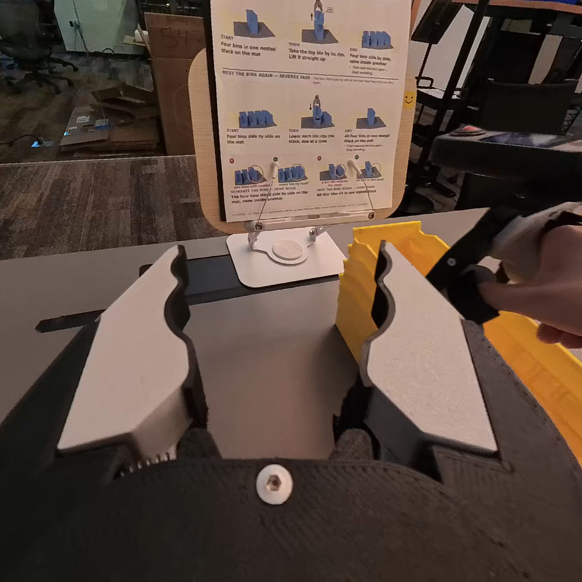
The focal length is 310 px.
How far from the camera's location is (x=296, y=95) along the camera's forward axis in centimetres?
39.9

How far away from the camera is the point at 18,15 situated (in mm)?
3249

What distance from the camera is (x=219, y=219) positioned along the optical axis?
432 mm

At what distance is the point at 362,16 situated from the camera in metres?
0.388

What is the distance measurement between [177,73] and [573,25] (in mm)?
2550

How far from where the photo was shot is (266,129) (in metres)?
0.403

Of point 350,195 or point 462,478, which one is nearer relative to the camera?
point 462,478

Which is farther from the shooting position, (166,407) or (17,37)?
(17,37)

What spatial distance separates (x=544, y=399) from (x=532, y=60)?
337.2 centimetres

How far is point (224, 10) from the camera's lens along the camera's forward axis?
330 mm

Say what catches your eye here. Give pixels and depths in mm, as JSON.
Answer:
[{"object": "grey table", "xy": [15, 320], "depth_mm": 443}, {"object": "wooden board", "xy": [206, 125], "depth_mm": 377}]

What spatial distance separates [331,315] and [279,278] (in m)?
0.118

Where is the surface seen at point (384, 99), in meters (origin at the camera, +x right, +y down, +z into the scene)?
(0.139, -0.288, 0.443)

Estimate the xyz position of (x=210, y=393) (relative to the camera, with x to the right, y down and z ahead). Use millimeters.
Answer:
(-105, 129, 404)

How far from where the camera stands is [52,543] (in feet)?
0.152

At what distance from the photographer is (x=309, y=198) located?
46.2cm

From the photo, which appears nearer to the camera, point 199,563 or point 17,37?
point 199,563

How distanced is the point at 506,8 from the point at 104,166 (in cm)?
292.6
